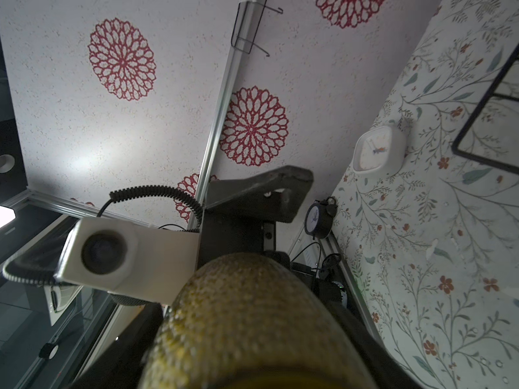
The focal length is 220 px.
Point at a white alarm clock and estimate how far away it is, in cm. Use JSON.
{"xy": [379, 149], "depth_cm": 42.5}
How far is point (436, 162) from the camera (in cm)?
34.3
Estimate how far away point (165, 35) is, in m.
0.531
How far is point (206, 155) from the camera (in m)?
0.644
